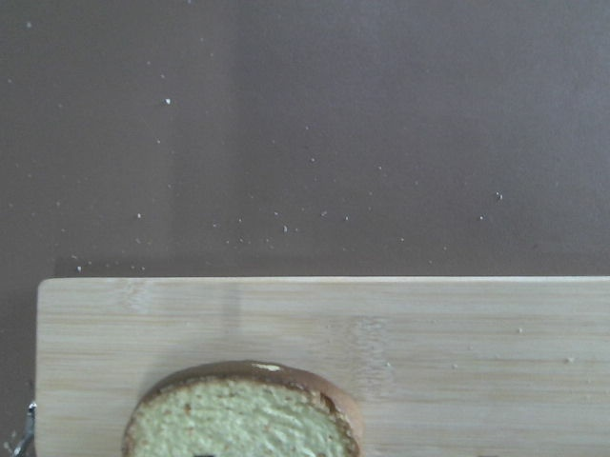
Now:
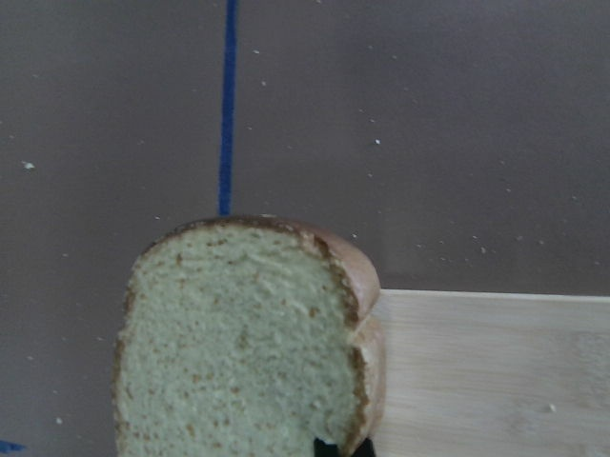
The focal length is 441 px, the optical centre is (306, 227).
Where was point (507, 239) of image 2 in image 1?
[311, 215]
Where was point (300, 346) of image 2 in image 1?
out of view
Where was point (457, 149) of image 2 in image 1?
[257, 111]
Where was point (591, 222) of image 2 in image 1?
[396, 194]
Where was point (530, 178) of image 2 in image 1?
[334, 145]
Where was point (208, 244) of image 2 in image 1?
moved
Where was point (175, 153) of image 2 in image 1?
out of view
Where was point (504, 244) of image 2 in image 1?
[308, 220]
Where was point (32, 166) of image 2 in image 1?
out of view
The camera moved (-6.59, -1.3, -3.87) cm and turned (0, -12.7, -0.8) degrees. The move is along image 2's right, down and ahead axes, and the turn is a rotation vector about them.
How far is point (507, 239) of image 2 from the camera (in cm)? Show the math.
Same point in image 1: (311, 215)
Lens distortion: small
With the camera's turn undone = (311, 215) rotated by (0, 12.7, 0.8) degrees = (411, 215)
Parallax in x = 411 - 507 = -96 px
Pixels from centre = 411 - 306 = 105 px
Depth = (focal length * move right - pixels from centre * move ahead) / parallax = (441 * (-6.59) - 105 * (-3.87)) / (-96) = (-2906.19 - (-406.35)) / (-96) = -2499.84 / (-96) = 26.0 cm
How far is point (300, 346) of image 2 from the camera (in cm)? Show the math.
Same point in image 1: out of view, so can't triangulate
Estimated depth ~ 15.6 cm
